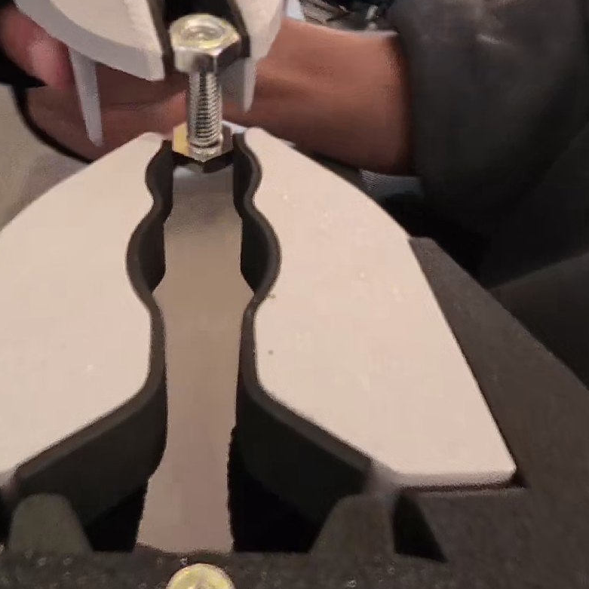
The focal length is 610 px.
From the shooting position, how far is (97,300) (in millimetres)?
81

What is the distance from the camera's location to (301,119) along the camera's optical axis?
35.4 cm

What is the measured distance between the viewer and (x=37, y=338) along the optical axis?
0.076 metres

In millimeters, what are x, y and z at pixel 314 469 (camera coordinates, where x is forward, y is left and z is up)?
(73, -1, -18)

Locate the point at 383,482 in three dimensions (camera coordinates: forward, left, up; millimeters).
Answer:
(69, -8, -18)

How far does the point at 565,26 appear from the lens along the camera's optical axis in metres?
0.338

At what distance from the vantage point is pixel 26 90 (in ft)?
0.666

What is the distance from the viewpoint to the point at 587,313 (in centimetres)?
30.1

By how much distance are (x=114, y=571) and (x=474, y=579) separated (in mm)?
30

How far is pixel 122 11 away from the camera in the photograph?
0.107 meters

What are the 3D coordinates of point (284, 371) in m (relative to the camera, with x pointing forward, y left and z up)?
(0.077, 0.002, -0.008)

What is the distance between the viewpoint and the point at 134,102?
20.0 centimetres

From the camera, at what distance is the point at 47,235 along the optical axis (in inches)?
3.54
